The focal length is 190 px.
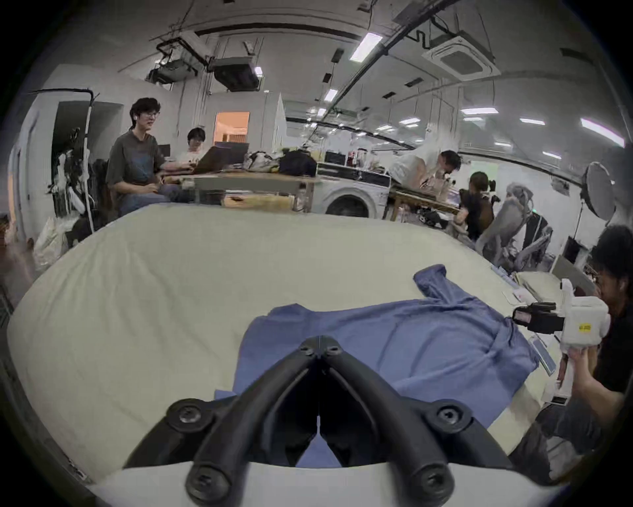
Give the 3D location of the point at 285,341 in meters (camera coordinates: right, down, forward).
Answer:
(-0.050, 0.138, 0.273)

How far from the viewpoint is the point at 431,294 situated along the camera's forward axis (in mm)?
435

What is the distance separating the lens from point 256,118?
4605mm

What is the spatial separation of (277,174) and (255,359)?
1166mm

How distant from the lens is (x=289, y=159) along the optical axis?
1.130 meters

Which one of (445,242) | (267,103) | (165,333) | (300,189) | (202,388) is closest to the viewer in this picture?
(202,388)

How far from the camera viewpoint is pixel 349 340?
29.4cm

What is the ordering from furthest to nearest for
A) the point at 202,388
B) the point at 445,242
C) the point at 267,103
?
the point at 267,103
the point at 445,242
the point at 202,388

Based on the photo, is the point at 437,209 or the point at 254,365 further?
the point at 437,209

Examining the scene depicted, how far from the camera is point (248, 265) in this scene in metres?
0.455

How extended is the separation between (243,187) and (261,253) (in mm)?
828

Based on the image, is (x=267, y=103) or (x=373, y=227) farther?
(x=267, y=103)

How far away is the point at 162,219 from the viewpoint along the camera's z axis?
2.146 ft

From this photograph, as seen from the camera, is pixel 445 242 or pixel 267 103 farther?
pixel 267 103

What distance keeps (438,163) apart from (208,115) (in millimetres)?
6271

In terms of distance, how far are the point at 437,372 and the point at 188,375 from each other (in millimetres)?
379

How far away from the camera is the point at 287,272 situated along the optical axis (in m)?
0.458

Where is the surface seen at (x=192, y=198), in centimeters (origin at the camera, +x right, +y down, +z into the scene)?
(-93.9, -42.2, 118.7)

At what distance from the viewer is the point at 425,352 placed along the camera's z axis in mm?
272

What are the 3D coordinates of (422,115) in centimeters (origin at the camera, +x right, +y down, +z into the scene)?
(395.0, -517.9, 499.6)

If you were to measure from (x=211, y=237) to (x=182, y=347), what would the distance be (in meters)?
0.434

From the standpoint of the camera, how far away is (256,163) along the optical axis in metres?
1.108

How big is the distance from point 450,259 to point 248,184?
119.4 cm
